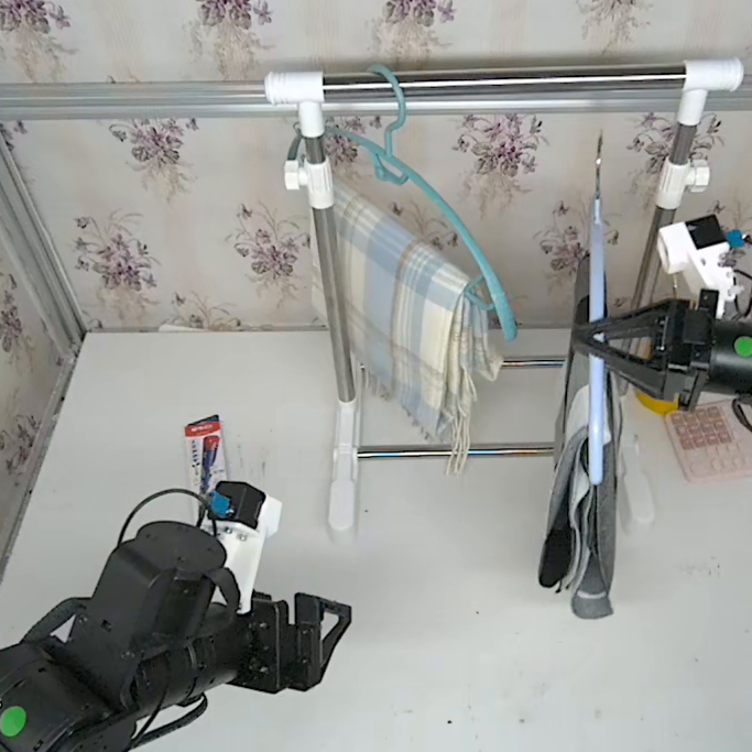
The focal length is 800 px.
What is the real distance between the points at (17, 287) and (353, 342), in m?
0.502
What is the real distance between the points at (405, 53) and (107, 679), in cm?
77.9
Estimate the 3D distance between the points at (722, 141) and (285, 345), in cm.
67.8
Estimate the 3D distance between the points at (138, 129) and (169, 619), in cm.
76.2
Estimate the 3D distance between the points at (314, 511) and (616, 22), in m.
0.689
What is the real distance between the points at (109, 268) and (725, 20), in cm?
88.9
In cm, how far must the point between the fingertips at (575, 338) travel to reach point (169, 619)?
36.3
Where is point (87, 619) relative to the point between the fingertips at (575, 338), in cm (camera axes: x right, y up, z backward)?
-31.9, -18.0, 16.3
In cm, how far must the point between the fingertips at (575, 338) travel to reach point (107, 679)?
40.9
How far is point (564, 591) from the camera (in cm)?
78.9
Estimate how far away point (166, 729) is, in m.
0.570
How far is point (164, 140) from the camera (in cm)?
104.2
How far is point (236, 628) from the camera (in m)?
0.569
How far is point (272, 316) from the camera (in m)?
1.243
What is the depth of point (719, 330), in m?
0.595
